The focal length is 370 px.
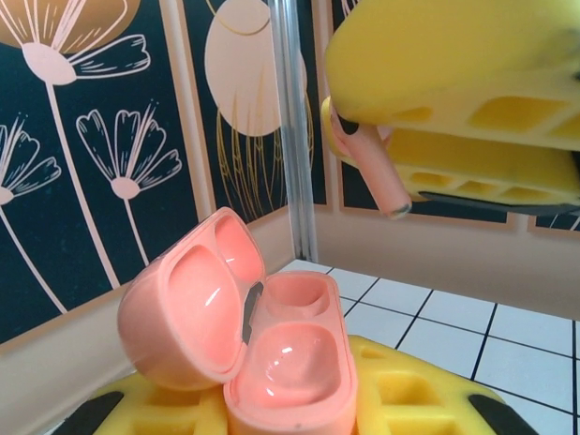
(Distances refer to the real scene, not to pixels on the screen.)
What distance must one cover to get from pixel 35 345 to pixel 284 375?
0.51 metres

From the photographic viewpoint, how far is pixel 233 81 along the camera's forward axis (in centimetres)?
66.3

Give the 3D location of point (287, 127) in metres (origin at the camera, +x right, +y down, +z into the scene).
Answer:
(-0.006, -0.190, 0.788)

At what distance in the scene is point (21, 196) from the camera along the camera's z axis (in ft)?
1.38

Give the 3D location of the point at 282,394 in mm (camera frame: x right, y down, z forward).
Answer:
(-1, 30, 63)

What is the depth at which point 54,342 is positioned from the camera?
0.47 metres

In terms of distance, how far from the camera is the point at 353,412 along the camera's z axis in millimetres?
58

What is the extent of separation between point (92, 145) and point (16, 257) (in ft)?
0.53

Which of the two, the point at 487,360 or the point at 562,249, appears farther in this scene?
the point at 562,249

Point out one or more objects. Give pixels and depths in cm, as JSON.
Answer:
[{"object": "stem", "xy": [386, 192], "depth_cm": 6.7}, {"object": "lid", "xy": [194, 309], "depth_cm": 6.5}, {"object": "open pink charging case", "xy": [274, 361], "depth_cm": 6.9}]

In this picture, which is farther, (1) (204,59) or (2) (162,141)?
(1) (204,59)

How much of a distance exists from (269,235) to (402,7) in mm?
744

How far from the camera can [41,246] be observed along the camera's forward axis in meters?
0.44

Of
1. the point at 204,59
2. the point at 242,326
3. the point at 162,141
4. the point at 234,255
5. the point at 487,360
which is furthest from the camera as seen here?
the point at 204,59

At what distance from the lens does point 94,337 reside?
505 millimetres

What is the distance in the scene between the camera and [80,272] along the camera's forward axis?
0.48m

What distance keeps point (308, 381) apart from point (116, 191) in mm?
512

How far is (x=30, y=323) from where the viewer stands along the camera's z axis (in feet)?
1.45
